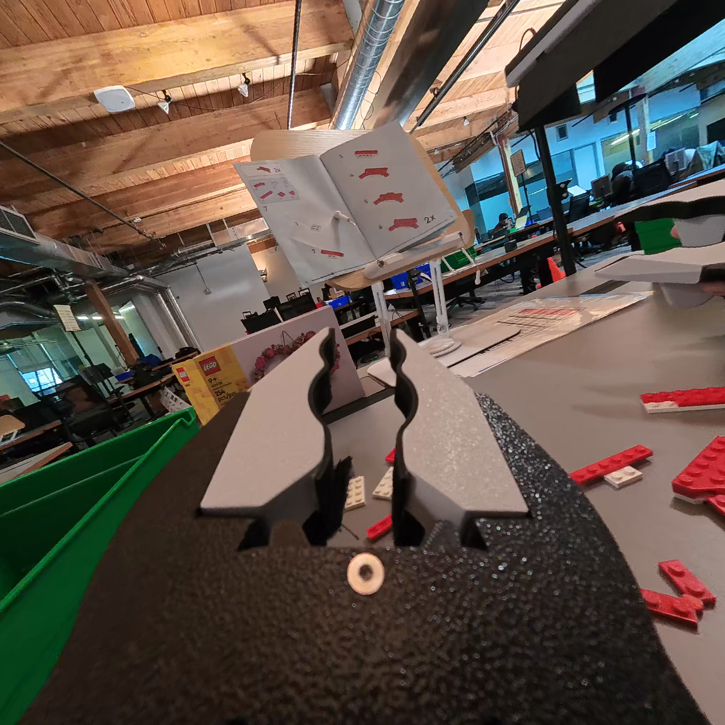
**Question:** What distance separates the point at (34, 468) from the wide red wedge plate at (702, 471), in centimeters?
**Answer:** 255.7 cm

**Question:** What's the straight distance from the point at (455, 306) over to the small white plate at (625, 477), in centimeters?
**Answer:** 497.1 cm

**Question:** Determine the additional camera distance of the thin red plate at (378, 526) over the red angled plate assembly at (682, 606). (Unit: centimeters)
**Answer:** 8.7 cm

